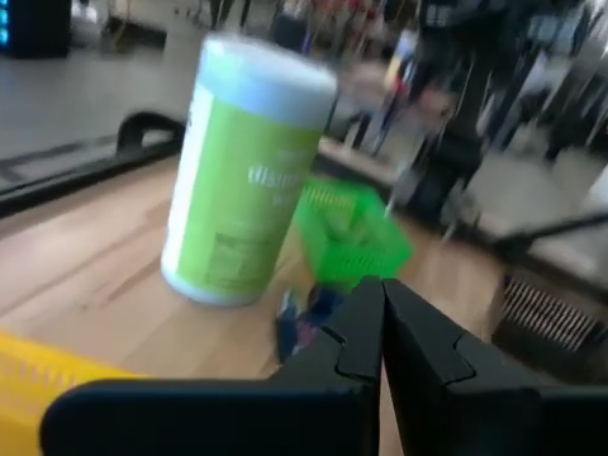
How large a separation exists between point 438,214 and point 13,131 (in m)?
2.497

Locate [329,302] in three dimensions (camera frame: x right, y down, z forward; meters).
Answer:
(0.027, 0.075, 0.413)

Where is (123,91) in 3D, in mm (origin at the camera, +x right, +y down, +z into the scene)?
(-1405, -1068, 3357)

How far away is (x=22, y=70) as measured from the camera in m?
3.108

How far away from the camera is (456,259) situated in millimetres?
624

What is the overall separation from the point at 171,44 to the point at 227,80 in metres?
5.284

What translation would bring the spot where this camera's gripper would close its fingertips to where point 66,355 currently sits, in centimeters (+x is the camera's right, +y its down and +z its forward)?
(-15.4, 5.2, 13.6)

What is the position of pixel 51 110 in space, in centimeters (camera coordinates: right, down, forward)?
(-157.0, -73.2, 270.9)

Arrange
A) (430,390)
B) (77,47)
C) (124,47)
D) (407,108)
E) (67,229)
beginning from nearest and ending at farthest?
1. (430,390)
2. (67,229)
3. (407,108)
4. (77,47)
5. (124,47)

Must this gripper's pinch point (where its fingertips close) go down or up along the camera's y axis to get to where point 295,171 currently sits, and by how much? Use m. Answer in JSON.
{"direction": "up", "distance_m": 0.065}

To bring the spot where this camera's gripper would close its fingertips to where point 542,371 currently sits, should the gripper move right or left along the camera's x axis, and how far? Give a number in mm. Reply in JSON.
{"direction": "right", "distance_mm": 254}

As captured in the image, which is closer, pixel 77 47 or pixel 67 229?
pixel 67 229

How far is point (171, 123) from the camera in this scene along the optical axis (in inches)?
24.93

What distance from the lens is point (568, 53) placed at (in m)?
0.375

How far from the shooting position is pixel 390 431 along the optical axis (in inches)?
12.93

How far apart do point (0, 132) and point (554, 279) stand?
2.664 m

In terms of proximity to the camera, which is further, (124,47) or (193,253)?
(124,47)

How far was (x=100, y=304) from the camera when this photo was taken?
0.356m

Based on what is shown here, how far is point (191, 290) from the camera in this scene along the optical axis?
1.256 ft

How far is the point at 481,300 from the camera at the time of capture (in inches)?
21.37

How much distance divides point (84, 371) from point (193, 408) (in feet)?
0.809

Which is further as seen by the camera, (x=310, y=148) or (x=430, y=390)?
(x=310, y=148)

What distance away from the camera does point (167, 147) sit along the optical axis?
617mm

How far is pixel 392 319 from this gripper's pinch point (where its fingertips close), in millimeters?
25

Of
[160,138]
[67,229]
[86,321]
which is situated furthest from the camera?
[160,138]

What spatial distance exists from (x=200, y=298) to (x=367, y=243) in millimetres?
247

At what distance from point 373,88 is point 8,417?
69.80 inches
